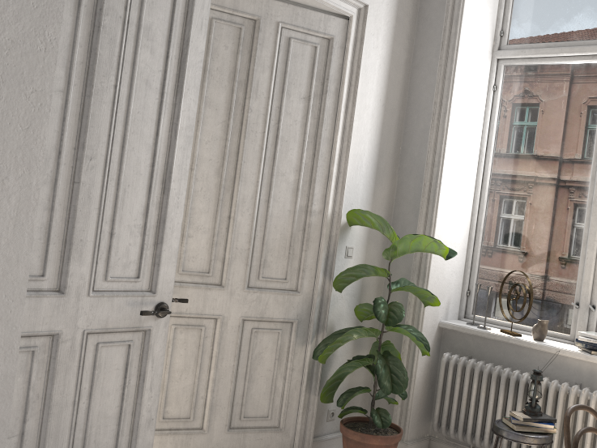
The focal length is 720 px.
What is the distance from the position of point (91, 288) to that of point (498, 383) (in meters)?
2.61

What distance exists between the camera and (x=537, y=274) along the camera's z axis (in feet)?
15.7

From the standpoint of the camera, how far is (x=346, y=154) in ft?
14.9

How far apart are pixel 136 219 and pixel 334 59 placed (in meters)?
1.69

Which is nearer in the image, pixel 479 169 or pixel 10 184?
pixel 10 184

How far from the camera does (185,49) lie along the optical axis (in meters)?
3.62

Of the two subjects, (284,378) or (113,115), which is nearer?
(113,115)

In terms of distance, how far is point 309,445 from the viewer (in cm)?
456

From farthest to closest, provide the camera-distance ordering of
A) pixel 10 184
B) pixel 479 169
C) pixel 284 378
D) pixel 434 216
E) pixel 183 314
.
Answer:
pixel 479 169 > pixel 434 216 > pixel 284 378 > pixel 183 314 > pixel 10 184

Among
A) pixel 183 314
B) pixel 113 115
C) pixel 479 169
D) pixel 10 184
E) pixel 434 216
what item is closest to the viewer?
pixel 10 184

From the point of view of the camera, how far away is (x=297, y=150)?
442 centimetres

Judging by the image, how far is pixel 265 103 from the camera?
4.29 meters

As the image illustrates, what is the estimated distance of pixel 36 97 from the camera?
307 centimetres

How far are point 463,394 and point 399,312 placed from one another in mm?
879

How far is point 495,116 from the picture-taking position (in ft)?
16.6

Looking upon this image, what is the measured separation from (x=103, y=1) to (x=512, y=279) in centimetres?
319

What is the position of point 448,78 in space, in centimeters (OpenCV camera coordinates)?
(101, -98, 478)

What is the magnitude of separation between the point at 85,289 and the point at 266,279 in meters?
1.29

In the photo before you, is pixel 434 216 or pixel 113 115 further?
pixel 434 216

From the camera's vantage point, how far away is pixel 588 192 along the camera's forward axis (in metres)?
4.58

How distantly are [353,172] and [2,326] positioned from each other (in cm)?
237

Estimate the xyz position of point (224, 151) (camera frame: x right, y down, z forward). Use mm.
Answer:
(-429, -423, 4234)

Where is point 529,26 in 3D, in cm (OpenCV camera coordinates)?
(163, -139, 496)
